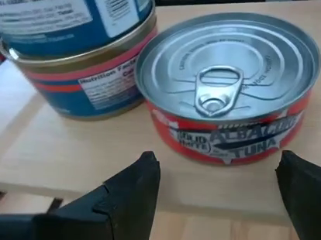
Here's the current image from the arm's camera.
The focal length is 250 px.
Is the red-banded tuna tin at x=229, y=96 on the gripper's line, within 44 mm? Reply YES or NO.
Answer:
YES
